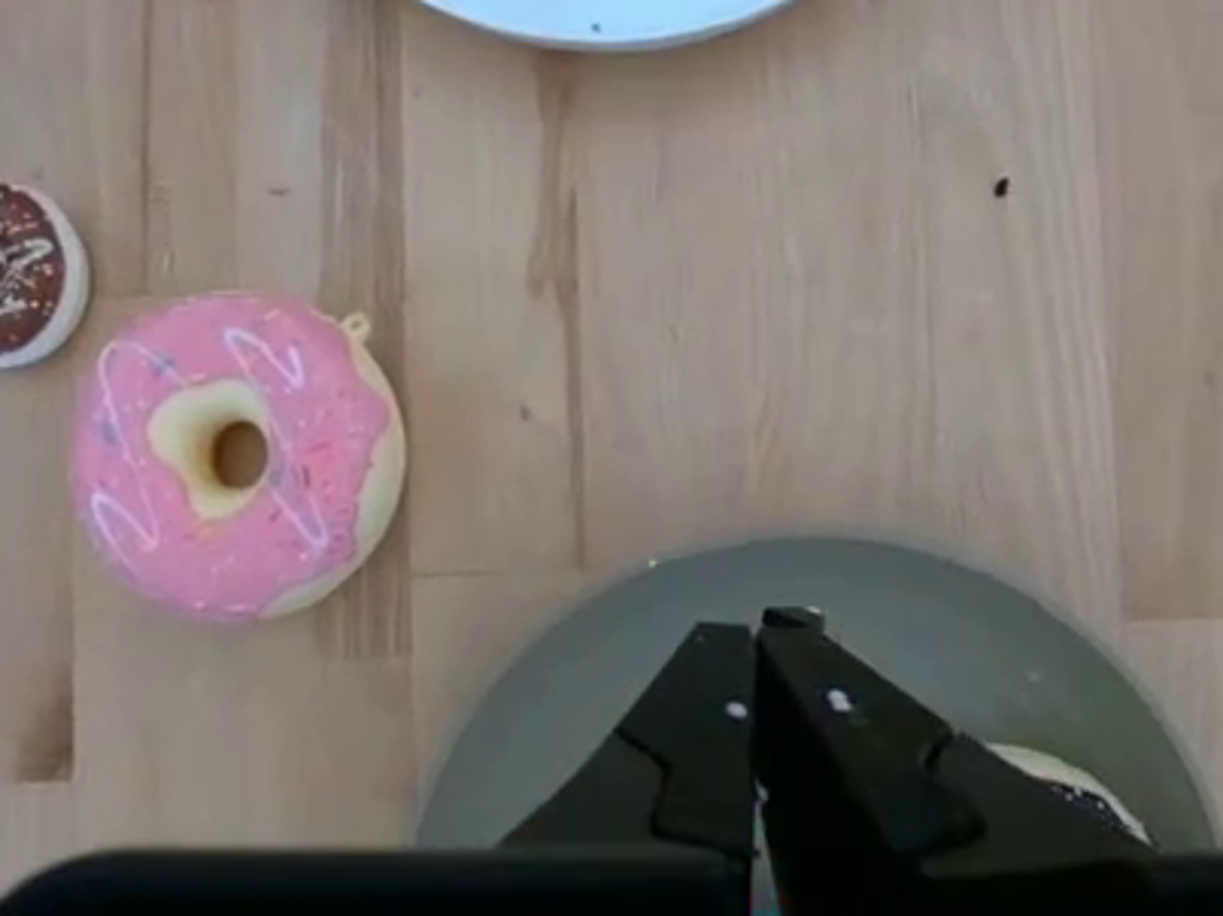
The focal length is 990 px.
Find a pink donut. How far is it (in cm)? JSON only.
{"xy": [235, 365], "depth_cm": 23.6}
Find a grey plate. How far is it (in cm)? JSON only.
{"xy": [948, 629], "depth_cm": 25.1}
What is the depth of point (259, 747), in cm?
26.0
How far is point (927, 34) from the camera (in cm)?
26.0
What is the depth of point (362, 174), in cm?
26.6
